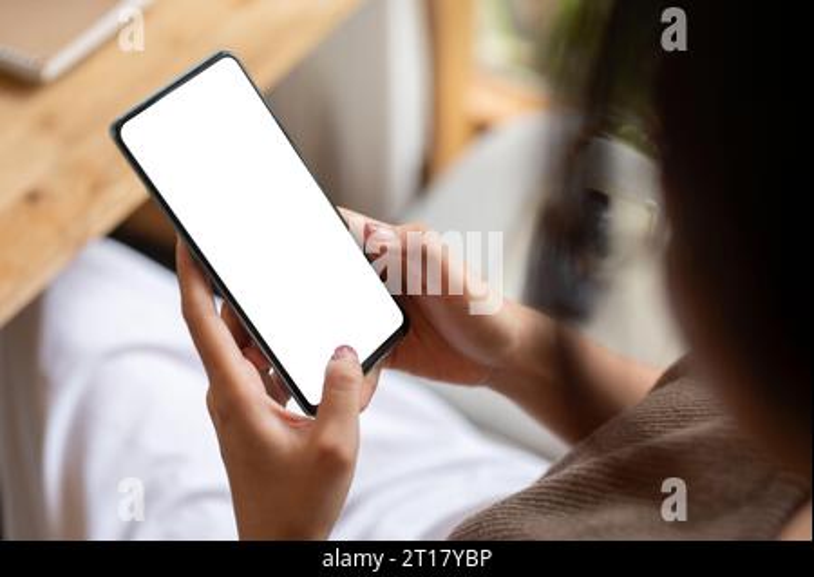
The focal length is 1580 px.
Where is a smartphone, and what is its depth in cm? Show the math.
Position in the image: (259, 223)
Edges: (169, 85), (364, 368)
Span in the image = √((364 − 169)² + (368 − 85)²) = 344 px
Physical span ≈ 15.8 cm
Distance from the camera = focal length × physical span / span in the image = 1580 × 15.8 / 344 = 72.6 cm
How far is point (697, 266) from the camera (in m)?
0.62
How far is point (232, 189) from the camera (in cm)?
72.1
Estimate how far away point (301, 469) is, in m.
0.69
